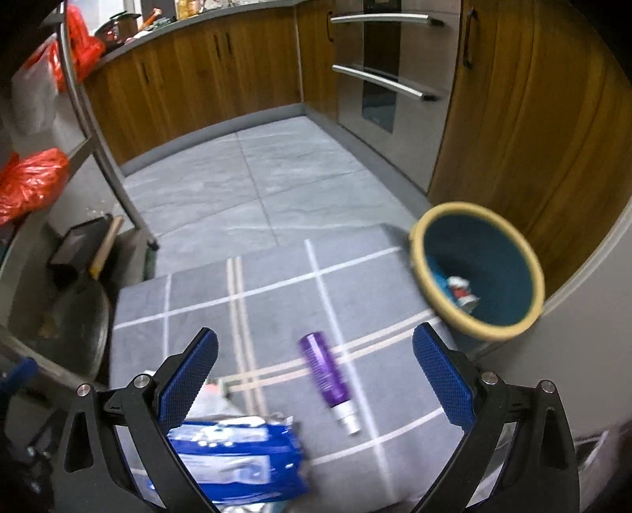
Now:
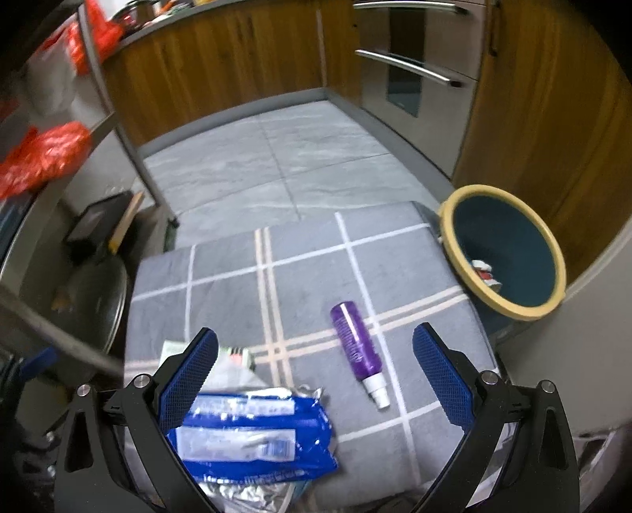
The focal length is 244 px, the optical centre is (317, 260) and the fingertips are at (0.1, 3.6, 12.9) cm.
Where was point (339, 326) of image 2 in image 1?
[308, 355]
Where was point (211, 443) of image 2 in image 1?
[191, 467]
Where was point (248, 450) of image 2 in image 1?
[225, 474]
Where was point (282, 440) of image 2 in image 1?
[257, 465]
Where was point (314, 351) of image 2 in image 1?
[285, 380]
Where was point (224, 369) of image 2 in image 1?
[201, 398]
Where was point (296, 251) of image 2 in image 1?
[267, 281]
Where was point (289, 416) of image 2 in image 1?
[262, 442]
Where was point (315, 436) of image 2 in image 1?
[288, 460]
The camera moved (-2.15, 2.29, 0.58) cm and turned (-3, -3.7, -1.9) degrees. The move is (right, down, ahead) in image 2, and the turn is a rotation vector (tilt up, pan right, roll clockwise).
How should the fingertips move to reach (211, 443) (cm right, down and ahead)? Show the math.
Match in image 1: (191, 467)
Lens distortion: too large to triangulate
Estimated depth: about 15.8 cm
Right of the camera: about -9.6 cm
Down from the camera: about 16.6 cm
From the fingertips = (right, down, depth) - fingertips = (-9.6, 16.6, 15.8) - (0.1, 3.6, 12.9) = (-9.7, 13.0, 2.9) cm
Between the fingers? no
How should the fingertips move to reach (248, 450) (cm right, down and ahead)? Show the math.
Match in image 1: (225, 474)
Lens distortion: too large to triangulate
Estimated depth: about 16.2 cm
Right of the camera: about -6.2 cm
Down from the camera: about 17.0 cm
From the fingertips = (right, down, depth) - fingertips = (-6.2, 17.0, 16.2) - (0.1, 3.6, 12.9) = (-6.3, 13.4, 3.3) cm
Between the fingers? no
